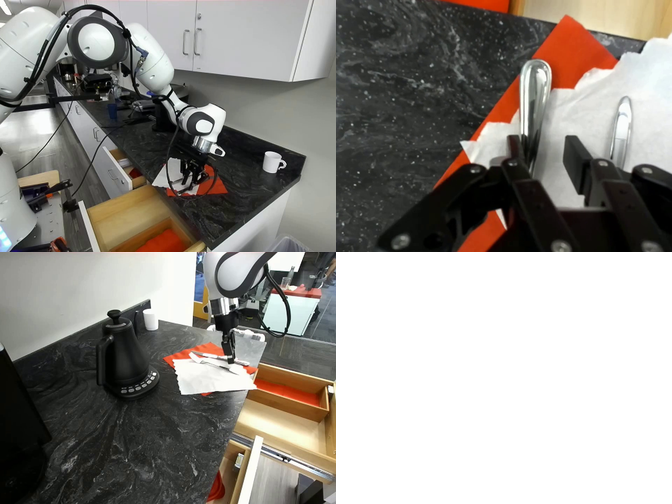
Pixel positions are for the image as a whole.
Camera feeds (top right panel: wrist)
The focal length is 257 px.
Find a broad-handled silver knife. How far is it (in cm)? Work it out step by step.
Location: (534, 91)
Endpoints: (535, 59), (535, 157)
Apparent span = 157 − 59 = 98 px
Actual span ≈ 6.6 cm
Depth = focal length × actual span / apparent span = 257 × 6.6 / 98 = 17.3 cm
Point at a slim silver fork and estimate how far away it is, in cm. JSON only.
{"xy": [622, 122], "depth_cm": 18.3}
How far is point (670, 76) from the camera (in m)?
0.187
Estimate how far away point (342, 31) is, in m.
0.163
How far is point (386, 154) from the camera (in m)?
0.168
